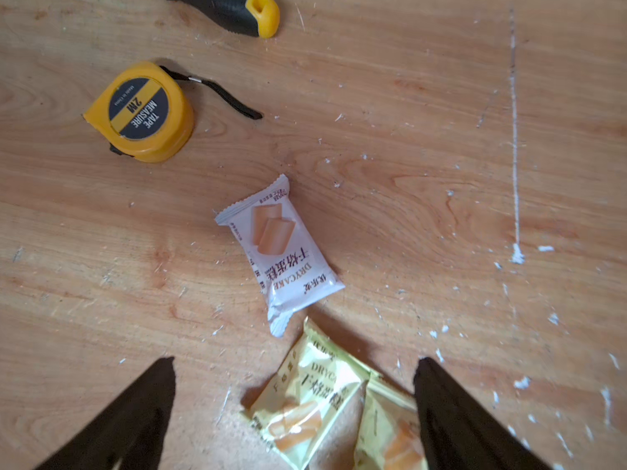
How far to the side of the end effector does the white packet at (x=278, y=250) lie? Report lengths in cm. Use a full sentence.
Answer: For the fingers to line up with the white packet at (x=278, y=250), the hand should shift 0.7 centimetres left.
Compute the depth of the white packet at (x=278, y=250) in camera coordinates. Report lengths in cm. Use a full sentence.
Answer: In camera coordinates, the white packet at (x=278, y=250) has a depth of 17.5 centimetres.
